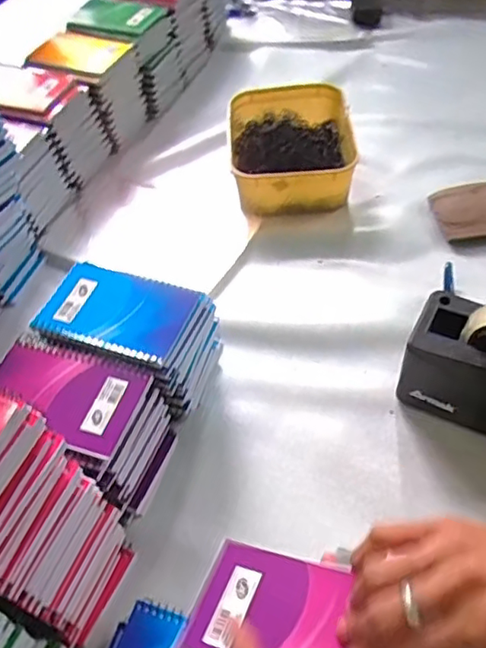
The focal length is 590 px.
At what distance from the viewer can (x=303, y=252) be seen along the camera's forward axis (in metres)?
0.733

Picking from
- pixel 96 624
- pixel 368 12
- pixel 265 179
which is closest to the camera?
pixel 96 624

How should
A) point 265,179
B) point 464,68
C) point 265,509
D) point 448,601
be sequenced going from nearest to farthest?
point 448,601, point 265,509, point 265,179, point 464,68

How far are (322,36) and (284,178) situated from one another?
0.521 meters

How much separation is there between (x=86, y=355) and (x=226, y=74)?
2.568 feet

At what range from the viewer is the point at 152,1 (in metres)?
0.954

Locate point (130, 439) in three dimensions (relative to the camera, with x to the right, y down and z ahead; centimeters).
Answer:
(-9.6, 9.8, 49.7)

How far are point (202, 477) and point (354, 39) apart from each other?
0.884 metres

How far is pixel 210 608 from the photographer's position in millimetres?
362

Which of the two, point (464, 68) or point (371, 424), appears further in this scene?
point (464, 68)

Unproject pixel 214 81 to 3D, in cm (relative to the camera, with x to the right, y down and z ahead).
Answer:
(-5.2, -45.0, 110.8)

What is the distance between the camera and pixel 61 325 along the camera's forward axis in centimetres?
52.2

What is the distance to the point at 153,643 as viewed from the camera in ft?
1.425

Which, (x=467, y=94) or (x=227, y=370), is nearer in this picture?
(x=227, y=370)

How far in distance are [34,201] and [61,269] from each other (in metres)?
0.098

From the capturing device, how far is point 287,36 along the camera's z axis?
3.729 feet

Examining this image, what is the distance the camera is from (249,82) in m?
1.101

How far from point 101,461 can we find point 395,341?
346 mm

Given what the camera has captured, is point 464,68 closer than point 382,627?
No

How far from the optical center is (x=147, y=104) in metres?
0.938

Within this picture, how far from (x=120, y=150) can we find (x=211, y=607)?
0.727 meters

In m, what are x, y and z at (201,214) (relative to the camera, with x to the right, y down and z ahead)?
(-0.060, -0.160, 0.867)

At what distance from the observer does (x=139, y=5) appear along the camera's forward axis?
945 millimetres
